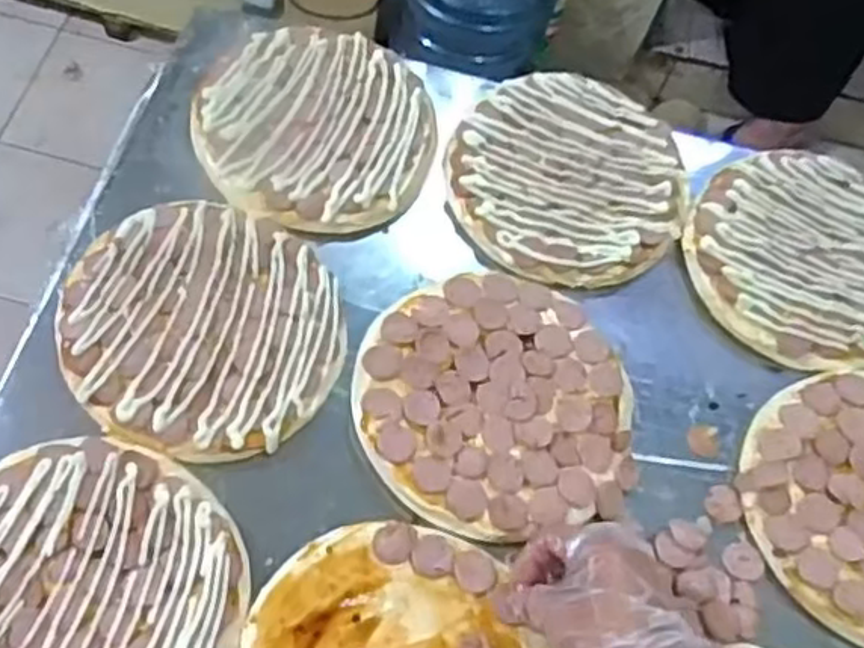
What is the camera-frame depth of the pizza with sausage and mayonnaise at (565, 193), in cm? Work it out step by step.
Edge pixels: (444, 176), (688, 178)
Actual size parallel to the image plane ≈ 20.3 cm
Apparent size = √((688 − 444)² + (178 − 176)²) = 244 px
Focal length ≈ 900 px
Distance = focal length × actual size / apparent size = 900 × 20.3 / 244 = 74.9 cm
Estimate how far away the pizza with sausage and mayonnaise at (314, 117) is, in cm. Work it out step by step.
Edge pixels: (190, 130), (436, 130)
Actual size parallel to the image plane ≈ 20.7 cm
Apparent size = 436 − 190 = 246 px
Distance = focal length × actual size / apparent size = 900 × 20.7 / 246 = 75.7 cm
